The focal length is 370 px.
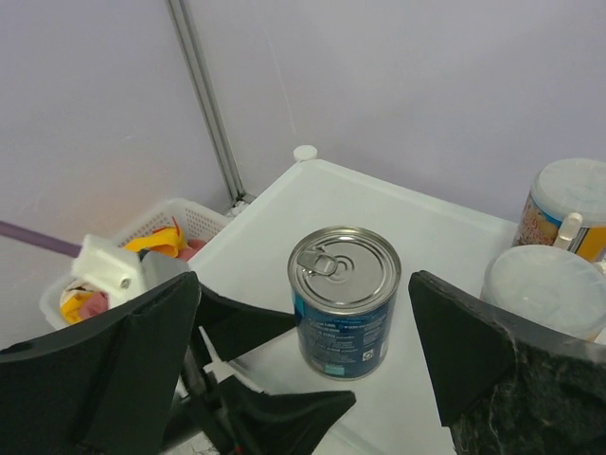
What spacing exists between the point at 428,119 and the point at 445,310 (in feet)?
1.592

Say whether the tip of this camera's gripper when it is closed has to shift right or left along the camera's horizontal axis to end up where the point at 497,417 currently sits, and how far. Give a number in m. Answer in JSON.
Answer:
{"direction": "right", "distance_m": 0.044}

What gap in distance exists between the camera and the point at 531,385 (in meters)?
0.069

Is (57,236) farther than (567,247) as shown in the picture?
Yes

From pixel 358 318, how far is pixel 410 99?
15.40 inches

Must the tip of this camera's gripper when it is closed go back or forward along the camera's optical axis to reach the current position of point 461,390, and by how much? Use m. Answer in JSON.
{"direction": "back", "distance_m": 0.048}

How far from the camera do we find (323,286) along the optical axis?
0.270 meters

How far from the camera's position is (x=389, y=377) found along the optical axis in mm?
323

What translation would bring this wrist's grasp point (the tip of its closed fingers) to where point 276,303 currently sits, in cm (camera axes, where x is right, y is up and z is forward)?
(-3.0, -5.6, 23.7)

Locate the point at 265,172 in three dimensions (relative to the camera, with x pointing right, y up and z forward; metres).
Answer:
(-0.097, 0.140, 0.885)

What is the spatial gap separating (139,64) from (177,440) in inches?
26.34

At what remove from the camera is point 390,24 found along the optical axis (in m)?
0.484

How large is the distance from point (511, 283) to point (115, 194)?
0.736 metres

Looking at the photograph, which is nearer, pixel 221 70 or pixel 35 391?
pixel 35 391

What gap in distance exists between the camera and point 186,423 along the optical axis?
0.224 m

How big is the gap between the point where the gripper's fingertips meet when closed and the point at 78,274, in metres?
0.130

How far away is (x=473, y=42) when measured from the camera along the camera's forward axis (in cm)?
43.8

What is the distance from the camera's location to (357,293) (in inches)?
10.38

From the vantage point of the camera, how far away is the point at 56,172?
2.092ft

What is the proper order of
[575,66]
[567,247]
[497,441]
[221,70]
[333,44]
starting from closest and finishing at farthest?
[497,441] → [567,247] → [575,66] → [333,44] → [221,70]

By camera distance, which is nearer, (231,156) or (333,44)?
(333,44)

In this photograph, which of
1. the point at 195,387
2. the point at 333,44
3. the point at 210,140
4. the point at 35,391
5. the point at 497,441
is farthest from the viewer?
the point at 210,140

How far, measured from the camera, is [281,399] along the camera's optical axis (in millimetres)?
231

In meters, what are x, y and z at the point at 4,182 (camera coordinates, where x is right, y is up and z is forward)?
(-0.479, 0.078, 0.581)

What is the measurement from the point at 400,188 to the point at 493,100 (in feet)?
0.527

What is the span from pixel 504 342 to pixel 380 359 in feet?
0.842

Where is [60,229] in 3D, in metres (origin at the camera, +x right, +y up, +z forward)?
(-0.457, 0.004, 0.681)
